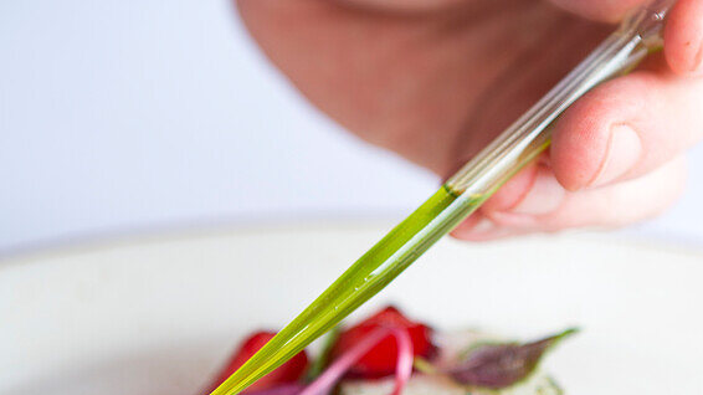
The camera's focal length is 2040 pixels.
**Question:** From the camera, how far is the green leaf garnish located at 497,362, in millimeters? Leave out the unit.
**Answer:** 400

